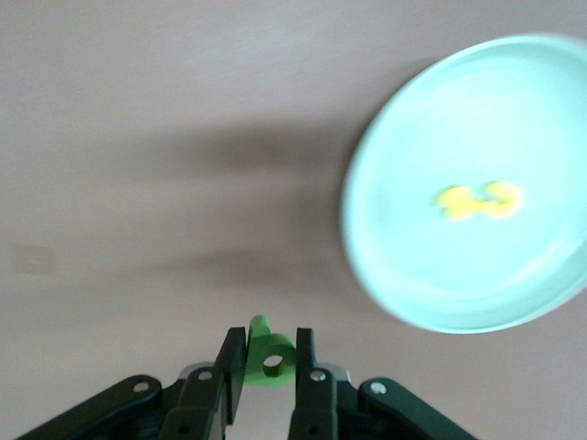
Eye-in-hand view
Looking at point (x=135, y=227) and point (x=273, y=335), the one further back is point (x=135, y=227).
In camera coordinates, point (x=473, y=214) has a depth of 9.9 in.
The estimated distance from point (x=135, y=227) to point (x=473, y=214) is 9.4 in.
